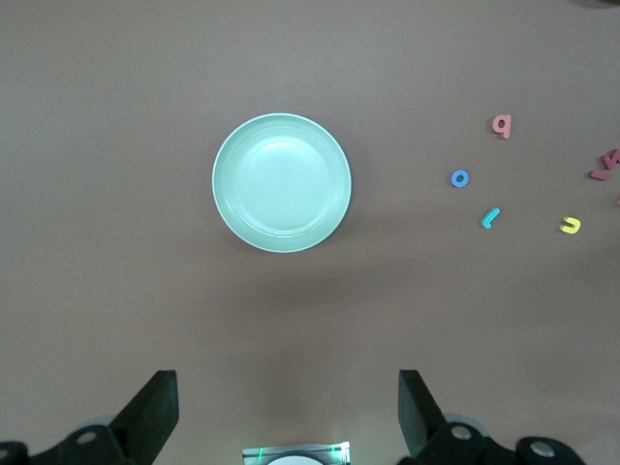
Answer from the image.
(1) Is the separation between the green plate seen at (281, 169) and the tool tip below 50 centimeters? Answer yes or no.
Solution: Yes
